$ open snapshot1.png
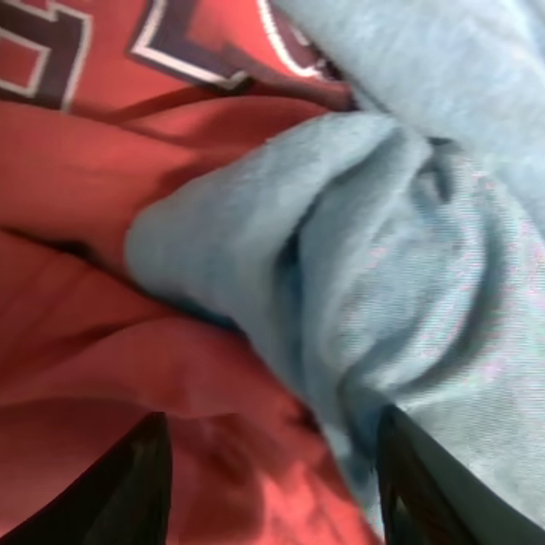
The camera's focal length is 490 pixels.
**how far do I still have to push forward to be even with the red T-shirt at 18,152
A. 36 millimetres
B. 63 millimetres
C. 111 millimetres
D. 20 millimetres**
A.

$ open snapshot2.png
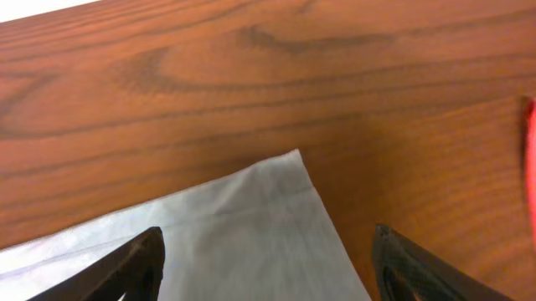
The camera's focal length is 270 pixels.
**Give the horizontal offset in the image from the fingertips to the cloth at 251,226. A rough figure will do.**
left 7 millimetres

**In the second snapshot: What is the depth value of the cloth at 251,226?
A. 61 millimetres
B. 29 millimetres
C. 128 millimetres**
C.

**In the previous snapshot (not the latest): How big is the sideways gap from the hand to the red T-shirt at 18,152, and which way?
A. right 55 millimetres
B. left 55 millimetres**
B.

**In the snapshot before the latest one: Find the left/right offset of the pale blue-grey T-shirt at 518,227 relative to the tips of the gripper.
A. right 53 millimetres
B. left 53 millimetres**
A.

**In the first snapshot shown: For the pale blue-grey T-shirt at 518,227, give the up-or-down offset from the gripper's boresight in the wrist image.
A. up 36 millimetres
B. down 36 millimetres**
A.

